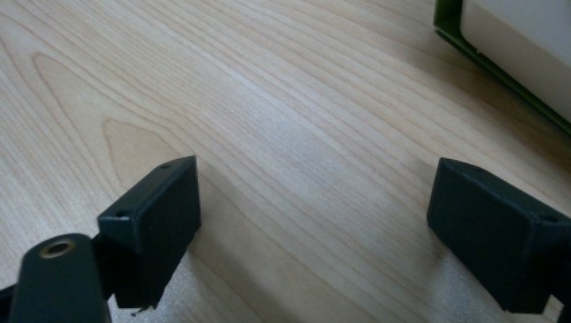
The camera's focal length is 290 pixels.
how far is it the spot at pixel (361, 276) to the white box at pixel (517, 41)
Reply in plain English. I get 0.100 m.
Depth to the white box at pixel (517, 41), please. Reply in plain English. That's 0.104 m.
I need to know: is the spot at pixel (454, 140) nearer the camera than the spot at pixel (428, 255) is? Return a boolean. False
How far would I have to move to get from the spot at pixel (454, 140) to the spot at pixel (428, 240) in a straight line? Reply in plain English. I get 0.044 m.
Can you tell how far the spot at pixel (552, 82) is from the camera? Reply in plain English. Maybe 0.102 m.
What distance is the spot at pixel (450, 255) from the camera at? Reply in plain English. 0.095 m, roughly.
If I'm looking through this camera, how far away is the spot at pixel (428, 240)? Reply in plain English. That's 0.098 m.
